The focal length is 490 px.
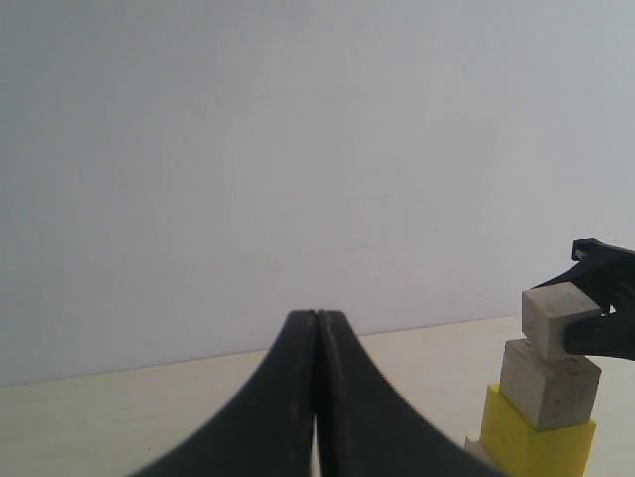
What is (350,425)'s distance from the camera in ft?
0.230

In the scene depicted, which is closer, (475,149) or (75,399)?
(75,399)

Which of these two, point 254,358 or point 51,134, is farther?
point 254,358

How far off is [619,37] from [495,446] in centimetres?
59.4

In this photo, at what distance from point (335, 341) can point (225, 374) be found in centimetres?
60.5

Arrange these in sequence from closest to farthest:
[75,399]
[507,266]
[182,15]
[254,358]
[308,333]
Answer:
1. [308,333]
2. [182,15]
3. [75,399]
4. [254,358]
5. [507,266]

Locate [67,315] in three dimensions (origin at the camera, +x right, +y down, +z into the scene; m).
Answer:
(-0.320, 0.128, 0.636)

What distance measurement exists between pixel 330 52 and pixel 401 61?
0.095 metres

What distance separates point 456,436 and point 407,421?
1.809ft

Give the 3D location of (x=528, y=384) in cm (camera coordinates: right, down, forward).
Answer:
(16.4, 12.9, 38.0)

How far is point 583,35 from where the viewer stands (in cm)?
68.3

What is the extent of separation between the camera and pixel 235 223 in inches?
25.66

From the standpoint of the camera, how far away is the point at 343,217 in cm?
68.7

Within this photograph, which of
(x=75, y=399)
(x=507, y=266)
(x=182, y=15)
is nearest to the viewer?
(x=182, y=15)

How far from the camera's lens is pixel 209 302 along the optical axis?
0.680 m

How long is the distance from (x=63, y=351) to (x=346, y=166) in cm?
44.8

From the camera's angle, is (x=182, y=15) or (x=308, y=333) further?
(x=182, y=15)

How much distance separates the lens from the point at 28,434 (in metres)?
0.555

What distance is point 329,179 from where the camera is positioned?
66.4cm

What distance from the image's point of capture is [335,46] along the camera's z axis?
1.992 feet

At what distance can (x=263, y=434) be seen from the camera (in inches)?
2.64

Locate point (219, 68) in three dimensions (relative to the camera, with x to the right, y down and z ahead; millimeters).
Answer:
(-114, -176, 584)

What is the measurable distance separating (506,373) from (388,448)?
0.385m
